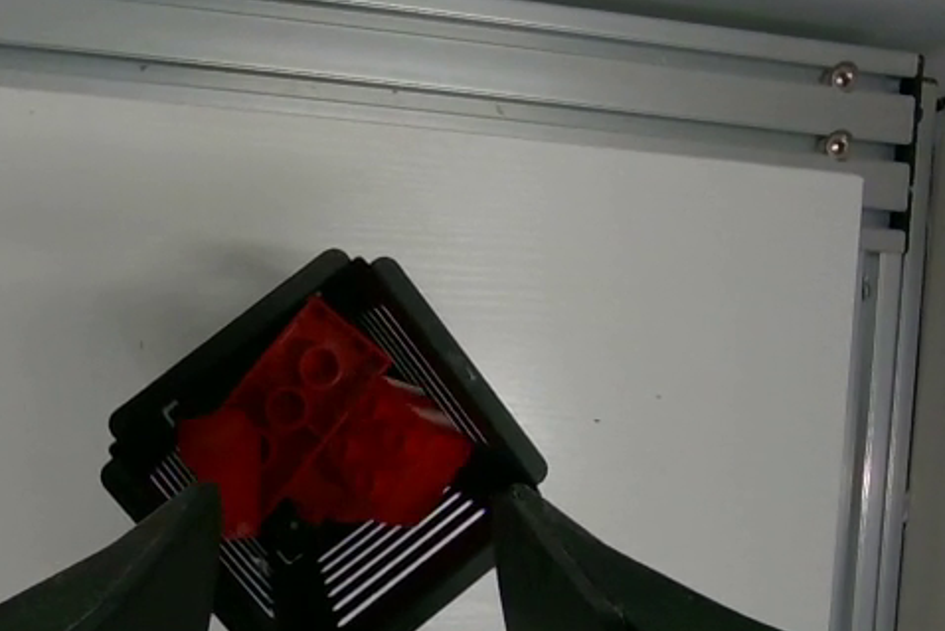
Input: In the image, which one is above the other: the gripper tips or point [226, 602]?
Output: In the image, the gripper tips are above point [226, 602].
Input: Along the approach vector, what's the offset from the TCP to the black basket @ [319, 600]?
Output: Projected onto the approach axis, the distance from the fingertips to the black basket @ [319, 600] comes to 0.016 m.
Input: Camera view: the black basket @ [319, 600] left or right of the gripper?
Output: To center on the black basket @ [319, 600], the arm must translate left.
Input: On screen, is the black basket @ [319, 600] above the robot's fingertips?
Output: No.
